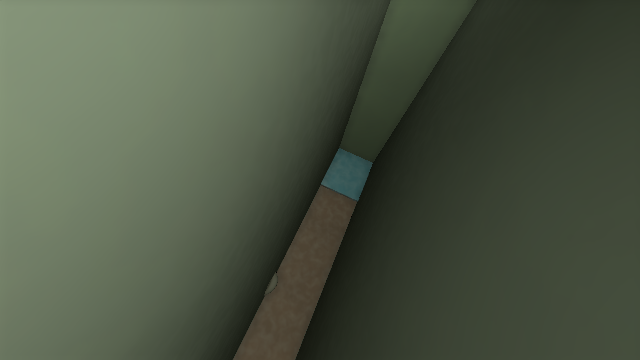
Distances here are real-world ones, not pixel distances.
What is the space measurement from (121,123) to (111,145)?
0.01 metres

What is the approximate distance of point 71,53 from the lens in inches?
3.67

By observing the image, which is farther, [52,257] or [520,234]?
[520,234]

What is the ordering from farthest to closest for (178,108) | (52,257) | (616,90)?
(616,90)
(178,108)
(52,257)

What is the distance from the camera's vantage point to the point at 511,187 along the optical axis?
0.26 m

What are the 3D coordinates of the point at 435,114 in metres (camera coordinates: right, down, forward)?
(0.353, -0.200, 0.699)

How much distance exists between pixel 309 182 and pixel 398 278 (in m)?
0.64

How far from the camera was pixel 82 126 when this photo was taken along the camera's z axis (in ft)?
0.35

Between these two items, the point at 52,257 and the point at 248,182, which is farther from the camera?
the point at 248,182

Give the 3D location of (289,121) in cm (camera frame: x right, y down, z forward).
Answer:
(-5.2, -10.0, 39.1)

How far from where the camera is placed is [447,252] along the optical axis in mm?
324

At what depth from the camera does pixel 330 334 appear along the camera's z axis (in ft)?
2.45

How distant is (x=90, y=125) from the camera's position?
0.11m

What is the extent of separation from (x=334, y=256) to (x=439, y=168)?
1.15 m

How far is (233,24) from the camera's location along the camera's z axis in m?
0.17

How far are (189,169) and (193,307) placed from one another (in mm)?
261

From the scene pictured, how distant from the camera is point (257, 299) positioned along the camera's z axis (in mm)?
1077

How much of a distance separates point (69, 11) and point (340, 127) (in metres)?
1.22

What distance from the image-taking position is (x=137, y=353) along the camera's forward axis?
0.25 meters

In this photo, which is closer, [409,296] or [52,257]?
[52,257]

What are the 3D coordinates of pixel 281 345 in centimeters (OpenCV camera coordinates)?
(-20.9, 89.8, 124.3)

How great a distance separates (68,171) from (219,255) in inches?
10.72

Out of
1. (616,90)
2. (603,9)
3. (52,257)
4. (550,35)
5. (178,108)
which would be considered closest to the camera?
(52,257)
